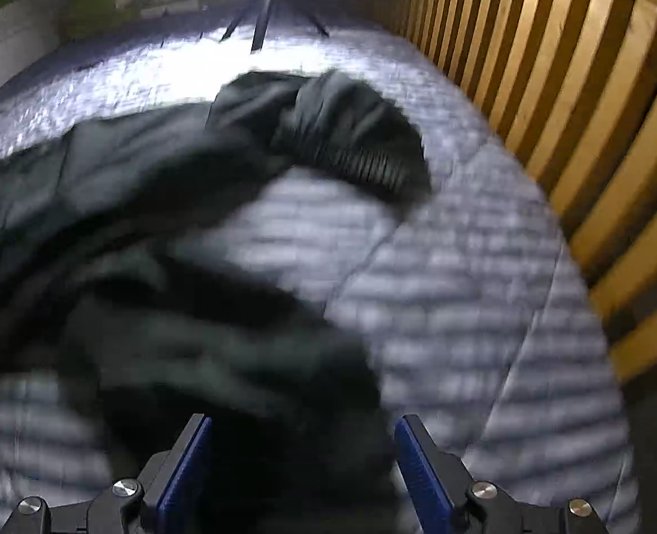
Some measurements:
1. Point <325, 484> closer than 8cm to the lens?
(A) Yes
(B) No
(B)
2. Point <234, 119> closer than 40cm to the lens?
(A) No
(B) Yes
(B)
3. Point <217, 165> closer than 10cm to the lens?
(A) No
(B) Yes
(A)
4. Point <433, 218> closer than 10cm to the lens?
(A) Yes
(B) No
(B)
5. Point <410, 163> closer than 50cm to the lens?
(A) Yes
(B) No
(A)
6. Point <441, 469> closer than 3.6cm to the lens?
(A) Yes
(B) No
(B)
